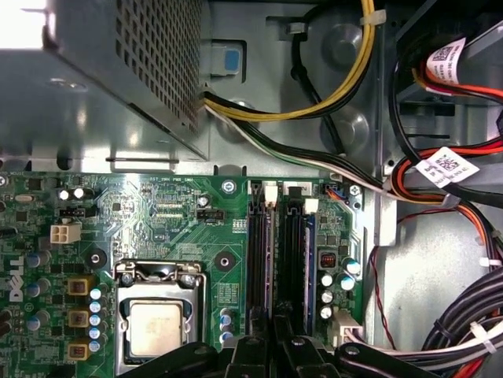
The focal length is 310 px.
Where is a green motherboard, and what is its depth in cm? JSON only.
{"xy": [65, 235], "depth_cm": 16.8}
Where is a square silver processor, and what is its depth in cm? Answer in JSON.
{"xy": [154, 331], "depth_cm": 17.5}
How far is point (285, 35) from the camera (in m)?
0.19
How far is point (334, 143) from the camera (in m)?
0.19
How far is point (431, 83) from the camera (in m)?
0.13
